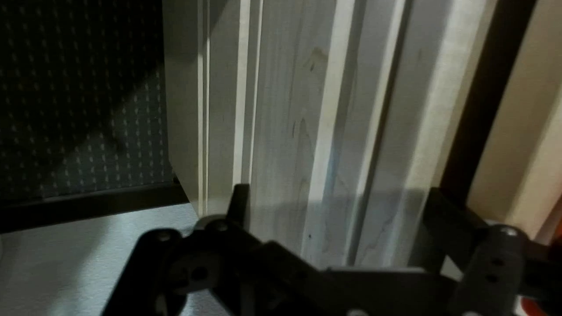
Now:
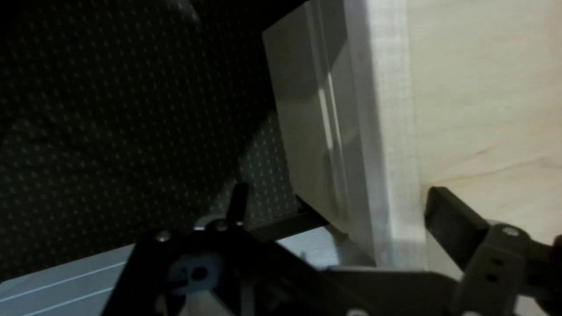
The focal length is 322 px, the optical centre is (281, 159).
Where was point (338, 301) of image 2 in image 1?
on the gripper
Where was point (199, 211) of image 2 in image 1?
[47, 162]
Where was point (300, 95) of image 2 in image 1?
[184, 56]
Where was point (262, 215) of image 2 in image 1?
[130, 179]
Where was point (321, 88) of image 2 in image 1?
[200, 55]
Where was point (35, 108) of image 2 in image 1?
out of view
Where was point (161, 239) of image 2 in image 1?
on the gripper
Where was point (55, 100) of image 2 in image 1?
out of view
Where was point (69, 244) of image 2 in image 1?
out of view
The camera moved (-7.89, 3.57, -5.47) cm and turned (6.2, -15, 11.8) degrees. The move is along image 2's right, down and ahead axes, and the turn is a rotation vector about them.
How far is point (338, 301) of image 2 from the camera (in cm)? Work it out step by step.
Same point in image 1: it moves with the camera, so can't triangulate
Depth by eye: about 7.3 cm
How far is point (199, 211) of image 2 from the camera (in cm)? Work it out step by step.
Same point in image 1: (47, 162)
Lens distortion: small
With the camera's turn undone = (47, 162) rotated by (-6.2, 15, -11.8) degrees = (163, 228)
Parallax in x = 163 - 199 = -36 px
Pixels from centre = 163 - 281 = -118 px
Depth = (focal length * move right - pixels from centre * move ahead) / parallax = (322 * (-7.89) - (-118) * (-5.47)) / (-36) = (-2540.58 - 645.46) / (-36) = -3186.04 / (-36) = 88.5 cm
